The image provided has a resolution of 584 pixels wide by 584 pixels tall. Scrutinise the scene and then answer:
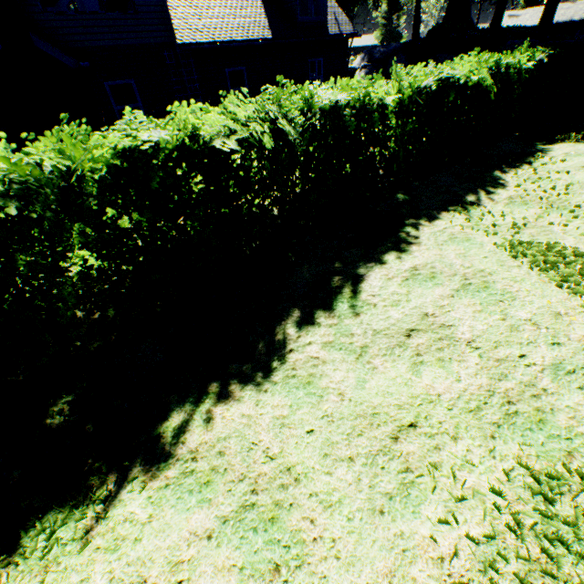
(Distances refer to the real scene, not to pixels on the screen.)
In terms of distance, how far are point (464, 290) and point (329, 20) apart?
59.6ft

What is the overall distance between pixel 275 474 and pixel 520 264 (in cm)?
475

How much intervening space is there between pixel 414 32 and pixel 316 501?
45177mm

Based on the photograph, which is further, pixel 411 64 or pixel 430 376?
pixel 411 64

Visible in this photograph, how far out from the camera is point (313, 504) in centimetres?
257

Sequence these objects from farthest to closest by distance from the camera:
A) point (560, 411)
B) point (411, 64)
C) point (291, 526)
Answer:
point (411, 64), point (560, 411), point (291, 526)

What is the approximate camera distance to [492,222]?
5930 mm

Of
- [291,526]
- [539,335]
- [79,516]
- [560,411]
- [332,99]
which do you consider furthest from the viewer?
[332,99]

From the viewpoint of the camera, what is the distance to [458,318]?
3932 mm

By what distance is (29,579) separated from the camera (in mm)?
2361

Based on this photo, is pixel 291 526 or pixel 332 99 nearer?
pixel 291 526

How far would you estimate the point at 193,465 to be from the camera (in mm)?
2910

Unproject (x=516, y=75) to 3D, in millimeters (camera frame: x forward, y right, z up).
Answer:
(9008, 6939, 6685)

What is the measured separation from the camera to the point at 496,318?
12.6 ft

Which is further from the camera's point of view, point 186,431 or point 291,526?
point 186,431

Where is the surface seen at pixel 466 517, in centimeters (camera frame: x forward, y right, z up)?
(241, 144, -187)

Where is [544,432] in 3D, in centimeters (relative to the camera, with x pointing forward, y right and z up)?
(283, 245, -137)

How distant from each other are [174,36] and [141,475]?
14.3 meters

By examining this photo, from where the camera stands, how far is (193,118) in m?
3.91

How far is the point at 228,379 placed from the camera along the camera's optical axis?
363cm

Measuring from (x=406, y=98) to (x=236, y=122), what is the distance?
14.3 feet

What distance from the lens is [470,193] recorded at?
22.7ft

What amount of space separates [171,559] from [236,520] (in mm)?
542
